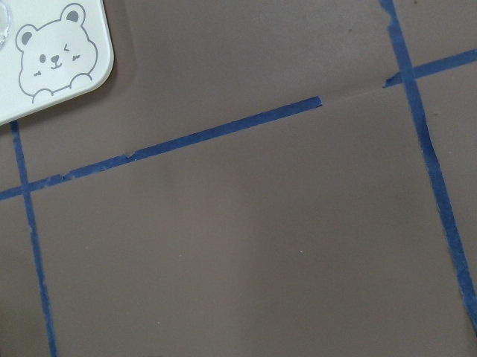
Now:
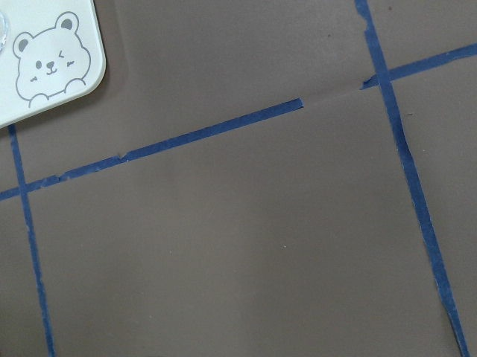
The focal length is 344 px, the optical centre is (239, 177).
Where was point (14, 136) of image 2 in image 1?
[17, 133]
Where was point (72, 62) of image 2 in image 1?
[78, 56]
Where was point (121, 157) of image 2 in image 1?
[129, 156]
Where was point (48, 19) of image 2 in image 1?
[53, 11]
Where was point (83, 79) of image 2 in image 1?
[89, 74]
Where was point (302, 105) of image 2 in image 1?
[320, 104]
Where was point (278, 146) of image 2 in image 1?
[295, 147]
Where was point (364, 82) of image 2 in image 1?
[387, 80]
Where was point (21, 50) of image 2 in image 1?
[24, 43]
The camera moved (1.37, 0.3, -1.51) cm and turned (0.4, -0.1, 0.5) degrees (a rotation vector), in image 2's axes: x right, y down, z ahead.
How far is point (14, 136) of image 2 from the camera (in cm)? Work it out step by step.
Match in image 1: (17, 133)
Lens distortion: small
Without the rotation = (17, 133) rotated by (-0.4, 0.1, -0.5) degrees = (18, 137)
Disparity in x = 18 - 14 = 4 px, too small to triangulate
Depth ≈ 39.9 cm
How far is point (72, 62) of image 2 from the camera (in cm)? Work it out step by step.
Match in image 1: (78, 56)
Lens distortion: small
Without the rotation = (78, 56) rotated by (-0.4, 0.1, -0.5) degrees = (78, 60)
Disparity in x = 78 - 72 = 6 px, too small to triangulate
Depth ≈ 37.9 cm
